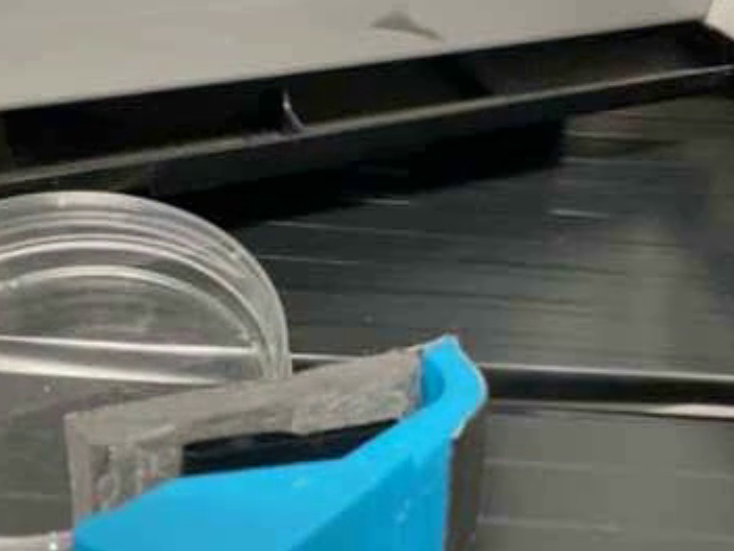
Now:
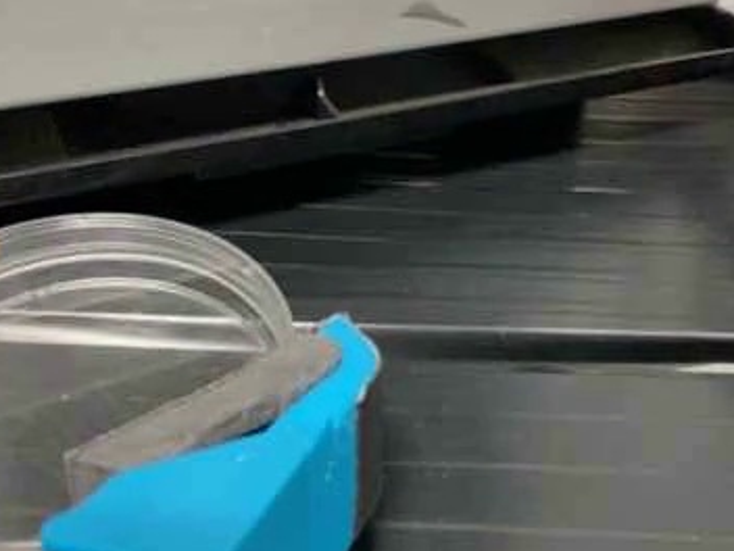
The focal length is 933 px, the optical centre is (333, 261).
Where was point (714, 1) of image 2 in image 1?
[702, 17]
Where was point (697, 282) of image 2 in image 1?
[677, 316]
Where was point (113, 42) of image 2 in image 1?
[65, 50]
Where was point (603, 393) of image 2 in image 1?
[575, 436]
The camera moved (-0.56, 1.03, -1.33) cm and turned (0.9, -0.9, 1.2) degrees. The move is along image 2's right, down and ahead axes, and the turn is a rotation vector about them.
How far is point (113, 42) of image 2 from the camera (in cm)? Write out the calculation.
Match in image 1: (65, 50)
Lens distortion: small
With the camera's turn undone = (65, 50) rotated by (-0.9, 0.9, -1.2) degrees = (78, 72)
Disparity in x = 78 - 113 = -35 px
Pixels from centre = 78 - 333 = -255 px
Depth = (focal length * move right - pixels from centre * move ahead) / disparity = (933 * (-0.56) - (-255) * (-1.33)) / (-35) = (-522.48 - 339.15) / (-35) = -861.63 / (-35) = 24.6 cm
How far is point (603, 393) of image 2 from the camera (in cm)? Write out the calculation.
Match in image 1: (575, 436)
Lens distortion: small
With the camera's turn undone = (575, 436) rotated by (-0.9, 0.9, -1.2) degrees = (595, 447)
Disparity in y = 447 - 393 = 54 px
Pixels from centre = 447 - 261 = 186 px
Depth = (focal length * move down - pixels from centre * move ahead) / disparity = (933 * 1.03 - 186 * (-1.33)) / 54 = (960.99 - (-247.38)) / 54 = 1208.37 / 54 = 22.4 cm
